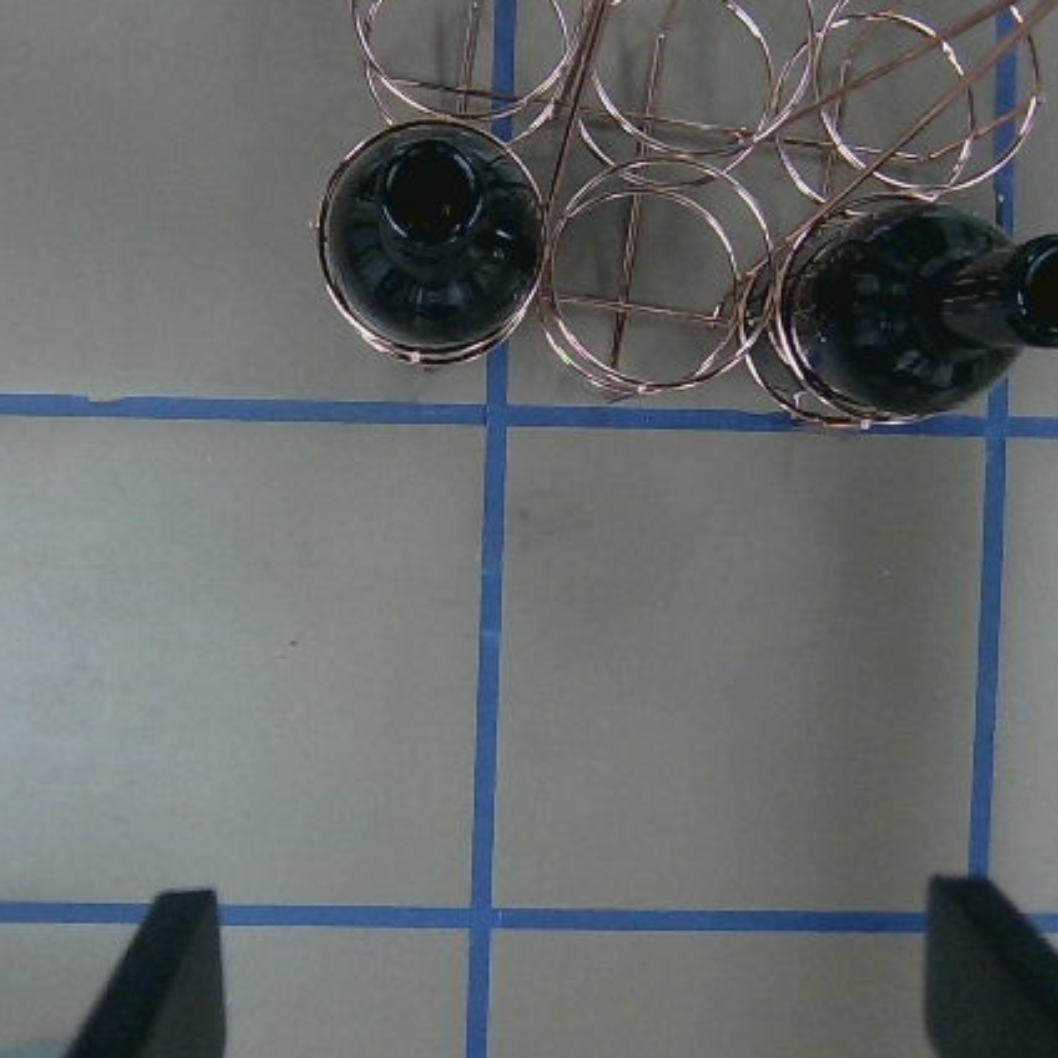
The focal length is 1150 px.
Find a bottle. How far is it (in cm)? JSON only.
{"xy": [432, 205], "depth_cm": 28.3}
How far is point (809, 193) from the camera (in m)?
0.492
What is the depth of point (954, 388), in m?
0.377
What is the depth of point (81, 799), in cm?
54.0
